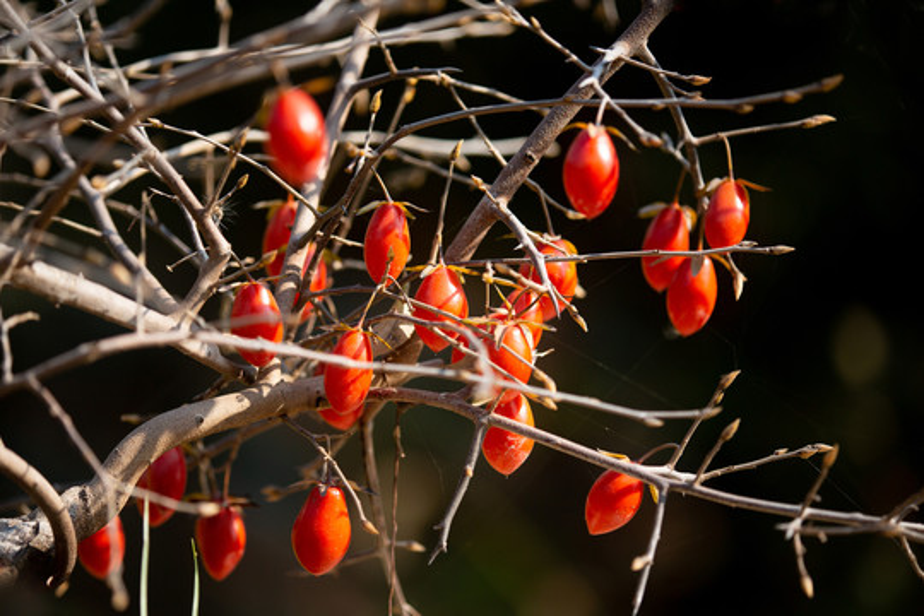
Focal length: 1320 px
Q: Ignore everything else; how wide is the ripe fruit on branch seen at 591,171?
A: 0.6 inches.
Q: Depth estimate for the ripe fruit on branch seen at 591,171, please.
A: 14.5 inches.
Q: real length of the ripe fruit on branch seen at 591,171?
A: 1.0 inches.
